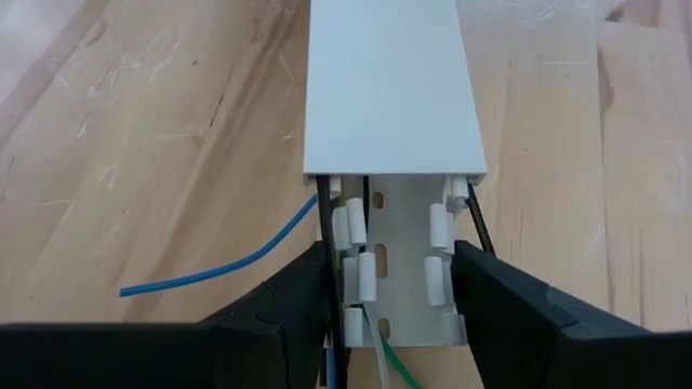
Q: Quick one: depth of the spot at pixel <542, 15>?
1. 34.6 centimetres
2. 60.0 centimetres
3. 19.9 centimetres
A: 3
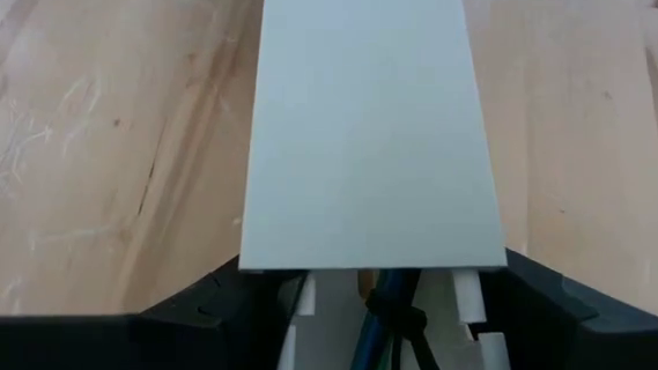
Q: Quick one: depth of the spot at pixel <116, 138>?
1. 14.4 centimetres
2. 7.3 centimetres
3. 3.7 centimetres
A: 1
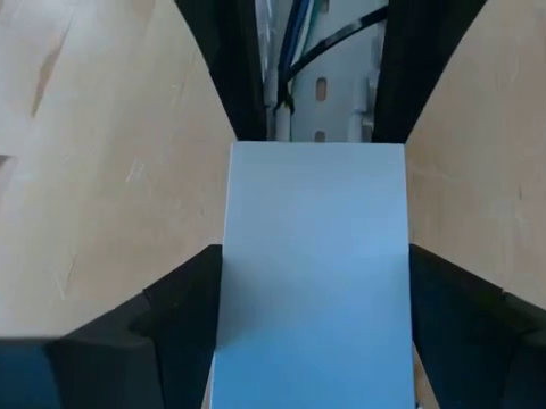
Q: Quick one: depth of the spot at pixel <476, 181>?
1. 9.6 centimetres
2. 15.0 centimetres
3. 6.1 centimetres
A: 2
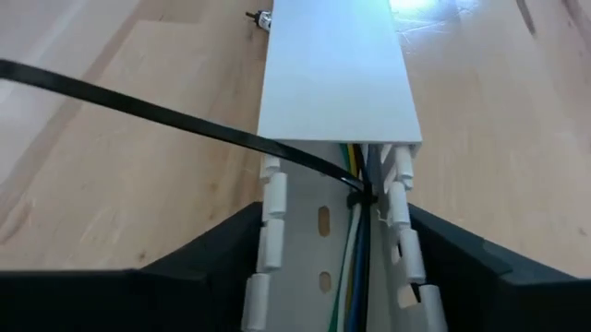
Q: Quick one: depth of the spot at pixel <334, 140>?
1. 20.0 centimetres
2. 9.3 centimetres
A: 2
